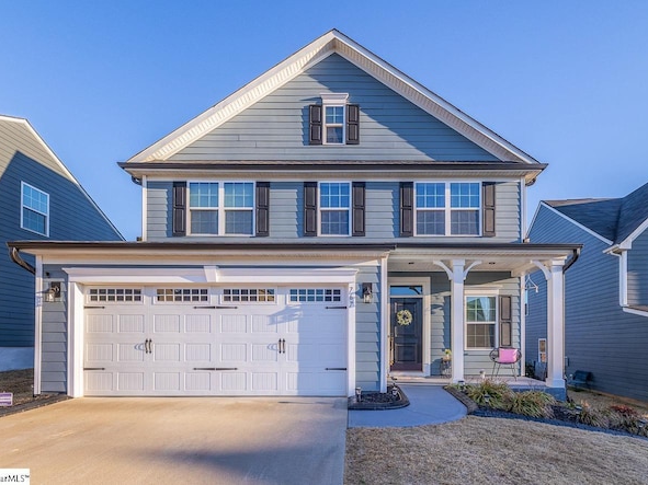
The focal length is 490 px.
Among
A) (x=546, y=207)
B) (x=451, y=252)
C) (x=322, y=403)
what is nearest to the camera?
(x=322, y=403)

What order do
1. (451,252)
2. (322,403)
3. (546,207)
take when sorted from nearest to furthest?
(322,403) → (451,252) → (546,207)

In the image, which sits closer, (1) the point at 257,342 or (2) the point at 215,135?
(1) the point at 257,342

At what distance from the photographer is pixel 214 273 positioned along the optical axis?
31.3 ft

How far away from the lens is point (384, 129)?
12193 millimetres

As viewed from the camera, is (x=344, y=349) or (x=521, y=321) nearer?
(x=344, y=349)

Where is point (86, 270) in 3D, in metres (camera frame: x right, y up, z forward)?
(-4.60, -0.55, 9.62)

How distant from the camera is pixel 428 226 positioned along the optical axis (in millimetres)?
11775

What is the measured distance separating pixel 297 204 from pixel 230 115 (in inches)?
110

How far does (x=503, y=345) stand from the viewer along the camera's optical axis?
12.1 metres

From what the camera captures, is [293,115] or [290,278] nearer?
[290,278]

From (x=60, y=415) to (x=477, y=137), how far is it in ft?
34.0

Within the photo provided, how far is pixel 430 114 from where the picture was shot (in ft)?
40.0

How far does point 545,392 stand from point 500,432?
3.64 metres

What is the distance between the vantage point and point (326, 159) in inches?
476

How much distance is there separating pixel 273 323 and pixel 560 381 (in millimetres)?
6011

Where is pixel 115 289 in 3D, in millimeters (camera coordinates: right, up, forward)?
(-4122, -932, 9833)

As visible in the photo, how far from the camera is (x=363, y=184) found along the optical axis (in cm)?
1183

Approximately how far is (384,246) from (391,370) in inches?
171

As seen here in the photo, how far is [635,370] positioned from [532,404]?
680 cm

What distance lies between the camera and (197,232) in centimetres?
1176

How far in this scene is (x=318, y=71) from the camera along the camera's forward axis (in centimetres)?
1239

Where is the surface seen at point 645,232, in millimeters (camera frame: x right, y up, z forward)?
(8567, 264, 13076)
